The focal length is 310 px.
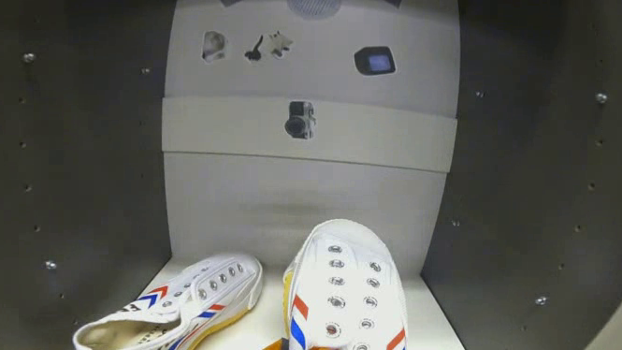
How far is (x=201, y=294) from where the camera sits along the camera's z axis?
0.659ft

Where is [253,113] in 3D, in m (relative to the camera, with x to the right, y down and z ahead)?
(-0.060, -0.077, 0.320)

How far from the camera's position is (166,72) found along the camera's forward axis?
0.308m

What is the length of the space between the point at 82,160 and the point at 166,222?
0.175 meters

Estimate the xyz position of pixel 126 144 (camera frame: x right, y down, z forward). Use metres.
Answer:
(-0.171, -0.038, 0.251)

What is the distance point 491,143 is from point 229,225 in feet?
0.982

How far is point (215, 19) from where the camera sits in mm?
300

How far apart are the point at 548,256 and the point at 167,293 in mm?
300

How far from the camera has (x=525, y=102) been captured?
200 millimetres

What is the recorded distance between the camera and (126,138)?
251 mm

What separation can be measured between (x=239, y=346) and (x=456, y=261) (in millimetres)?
232

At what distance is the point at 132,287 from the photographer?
25.3 cm

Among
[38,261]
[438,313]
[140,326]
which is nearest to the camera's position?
[38,261]

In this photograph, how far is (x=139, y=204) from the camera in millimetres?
279

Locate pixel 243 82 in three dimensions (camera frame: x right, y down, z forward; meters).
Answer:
(-0.071, -0.116, 0.314)

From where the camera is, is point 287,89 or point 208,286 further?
point 287,89

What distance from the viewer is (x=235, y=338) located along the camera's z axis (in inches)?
8.69

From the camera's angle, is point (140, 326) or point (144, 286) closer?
point (140, 326)

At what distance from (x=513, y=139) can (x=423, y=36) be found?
180 millimetres

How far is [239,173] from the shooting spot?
33.3 centimetres

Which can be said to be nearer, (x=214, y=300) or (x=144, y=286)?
(x=214, y=300)

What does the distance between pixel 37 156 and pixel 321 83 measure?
27.3 cm

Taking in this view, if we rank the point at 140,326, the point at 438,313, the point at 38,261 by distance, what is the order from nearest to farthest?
1. the point at 38,261
2. the point at 140,326
3. the point at 438,313
